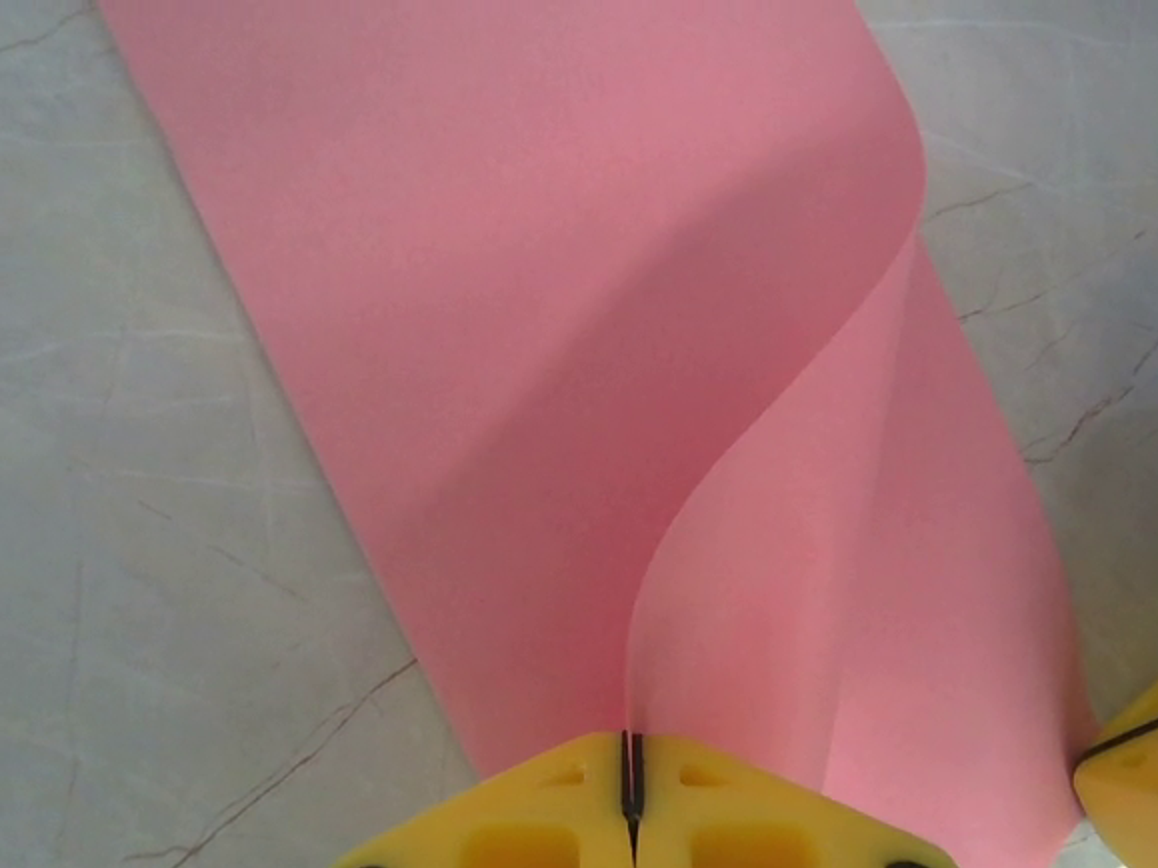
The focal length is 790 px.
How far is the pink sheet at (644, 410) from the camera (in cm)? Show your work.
Physical span ≈ 9.4 cm
Edge pixels: (365, 545), (931, 272)
Span in pixels = √((931 − 365)² + (545 − 272)²) = 628 px
Distance = focal length × physical span / span in pixels = 790 × 9.4 / 628 = 11.8 cm
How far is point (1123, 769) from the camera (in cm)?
11.7
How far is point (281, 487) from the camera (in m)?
0.101
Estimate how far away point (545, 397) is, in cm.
10.9
